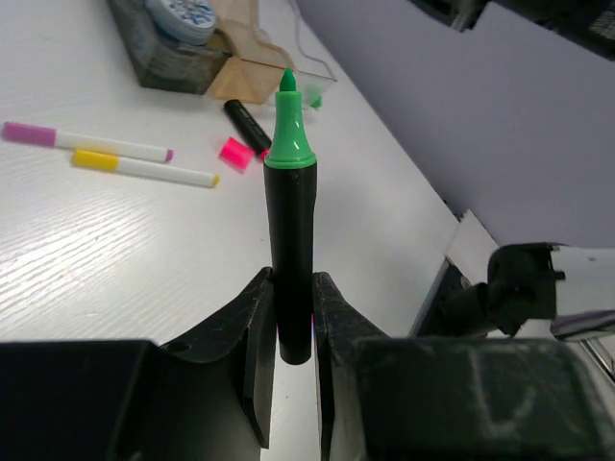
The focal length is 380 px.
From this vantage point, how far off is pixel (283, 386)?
Close to 315 millimeters.
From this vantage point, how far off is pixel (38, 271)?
Close to 242 millimeters.
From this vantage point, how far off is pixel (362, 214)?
Close to 505 millimeters.
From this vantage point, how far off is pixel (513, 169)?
Close to 657 millimeters.
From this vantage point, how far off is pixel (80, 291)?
Close to 252 millimeters.
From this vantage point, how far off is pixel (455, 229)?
Close to 668 millimeters.
